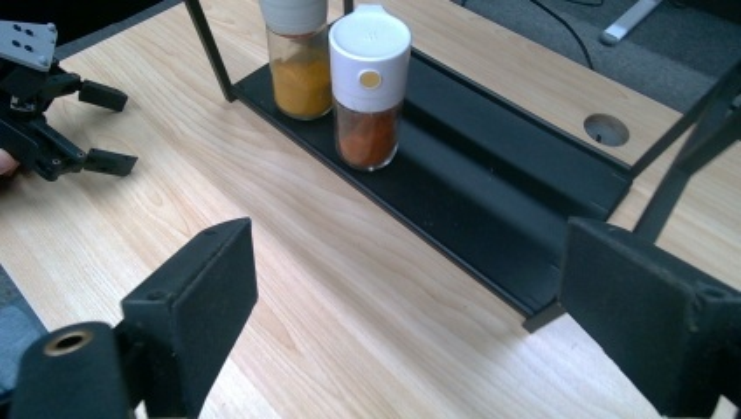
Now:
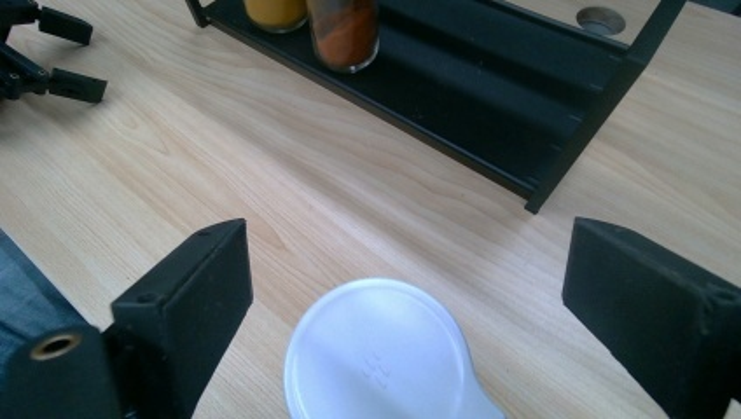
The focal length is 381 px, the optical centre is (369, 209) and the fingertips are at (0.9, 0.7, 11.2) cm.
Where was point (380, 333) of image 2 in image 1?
out of view
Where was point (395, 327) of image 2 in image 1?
out of view
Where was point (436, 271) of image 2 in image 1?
[434, 385]
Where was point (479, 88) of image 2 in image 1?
[489, 196]
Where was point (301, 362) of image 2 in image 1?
out of view
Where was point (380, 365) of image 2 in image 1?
out of view
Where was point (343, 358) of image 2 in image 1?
out of view
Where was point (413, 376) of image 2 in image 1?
out of view
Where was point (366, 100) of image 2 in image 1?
[380, 201]
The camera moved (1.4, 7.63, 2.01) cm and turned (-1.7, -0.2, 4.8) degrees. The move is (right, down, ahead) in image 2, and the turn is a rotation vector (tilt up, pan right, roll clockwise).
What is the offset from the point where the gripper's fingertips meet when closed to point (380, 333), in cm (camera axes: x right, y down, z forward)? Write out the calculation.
In image 1: out of view, so can't triangulate
Depth by eye ≈ 12.3 cm
Right of the camera = (x − centre x) × depth / focal length = (380 − 369) × 12.3 / 381 = 0.4 cm
Down from the camera = (y − centre y) × depth / focal length = (333 − 209) × 12.3 / 381 = 4.0 cm
From the fingertips = (right, down, depth) − fingertips = (0.4, 4.0, 12.3) − (0.9, 0.7, 11.2) = (-0.5, 3.3, 1.1) cm
Between the fingers? no
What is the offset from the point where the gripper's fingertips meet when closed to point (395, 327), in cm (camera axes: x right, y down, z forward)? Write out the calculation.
In image 1: out of view, so can't triangulate
Depth by eye ≈ 12.4 cm
Right of the camera = (x − centre x) × depth / focal length = (395 − 369) × 12.4 / 381 = 0.8 cm
Down from the camera = (y − centre y) × depth / focal length = (327 − 209) × 12.4 / 381 = 3.8 cm
From the fingertips = (right, down, depth) − fingertips = (0.8, 3.8, 12.4) − (0.9, 0.7, 11.2) = (-0.1, 3.1, 1.2) cm
Between the fingers? no
